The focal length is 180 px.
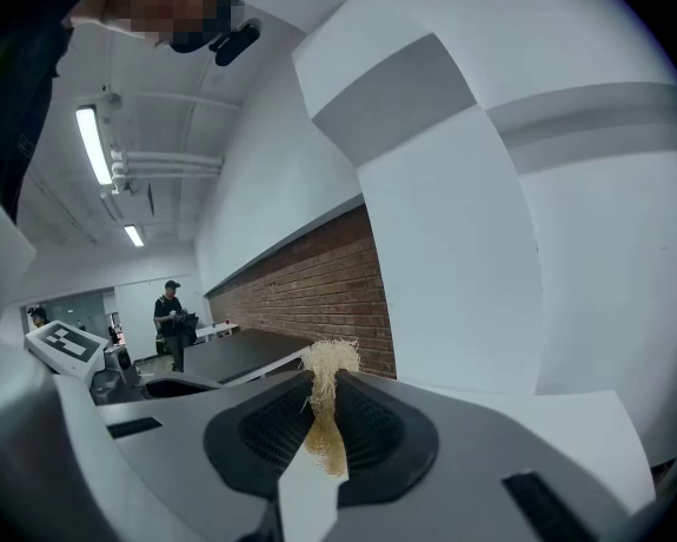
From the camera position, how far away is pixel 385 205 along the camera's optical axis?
1.616ft

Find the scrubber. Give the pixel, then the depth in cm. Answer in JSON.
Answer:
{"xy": [326, 410], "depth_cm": 9.3}

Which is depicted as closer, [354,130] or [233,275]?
[354,130]

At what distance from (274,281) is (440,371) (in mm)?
1226

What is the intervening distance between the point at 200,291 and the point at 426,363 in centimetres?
481.4

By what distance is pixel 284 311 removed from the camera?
1296mm

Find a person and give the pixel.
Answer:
[172,322]

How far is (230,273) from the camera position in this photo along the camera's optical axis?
1.705 m

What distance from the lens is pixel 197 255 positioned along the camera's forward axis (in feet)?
11.051

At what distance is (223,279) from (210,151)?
66.13 inches

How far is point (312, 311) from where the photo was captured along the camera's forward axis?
1.067 m

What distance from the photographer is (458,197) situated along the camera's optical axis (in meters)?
0.360

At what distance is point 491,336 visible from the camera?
0.330m

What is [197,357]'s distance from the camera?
0.977m

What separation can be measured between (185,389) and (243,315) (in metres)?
2.160

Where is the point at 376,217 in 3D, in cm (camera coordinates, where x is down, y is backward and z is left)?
(-16.0, -51.9, -11.3)

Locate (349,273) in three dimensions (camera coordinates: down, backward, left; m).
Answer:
(0.014, -0.854, -0.051)

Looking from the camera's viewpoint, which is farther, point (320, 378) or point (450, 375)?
point (450, 375)

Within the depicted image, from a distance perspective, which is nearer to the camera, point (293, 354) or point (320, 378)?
point (320, 378)
